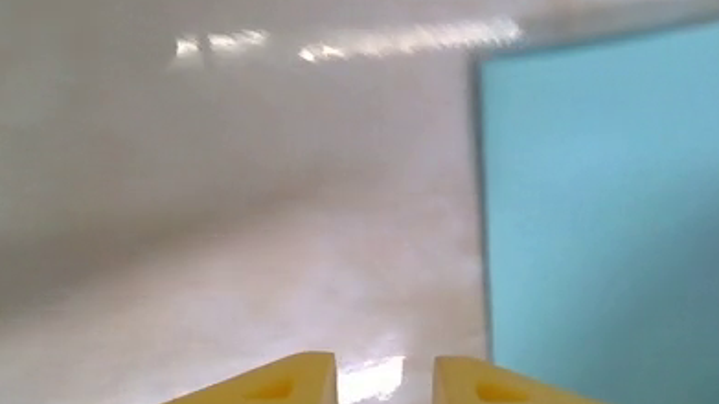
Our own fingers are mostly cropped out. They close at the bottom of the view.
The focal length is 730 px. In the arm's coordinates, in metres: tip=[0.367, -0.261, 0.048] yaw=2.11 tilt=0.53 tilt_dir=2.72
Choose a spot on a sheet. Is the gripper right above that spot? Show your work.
Sheet: pixel (661, 230)
Where the gripper would land: (306, 301)
Error right in the image ≈ 0.076 m
Error up in the image ≈ 0.003 m
Image right, in the arm's axes = (cos(yaw), sin(yaw)) = (cos(2.11), sin(2.11)) = (-0.513, 0.858)
Image up, in the arm's axes = (-sin(yaw), cos(yaw)) = (-0.858, -0.513)
Move = error right × image right + error up × image up = 0.076 × (-0.513, 0.858) + 0.003 × (-0.858, -0.513) = (-0.042, 0.064) m
Goal = tip + move = (0.367, -0.261) + (-0.042, 0.064) = (0.325, -0.197) m
Distance to move = √((-0.042)² + 0.064²) = 0.077 m
Lined up (within 0.02 m)? 0.077 ≥ 0.02, so no
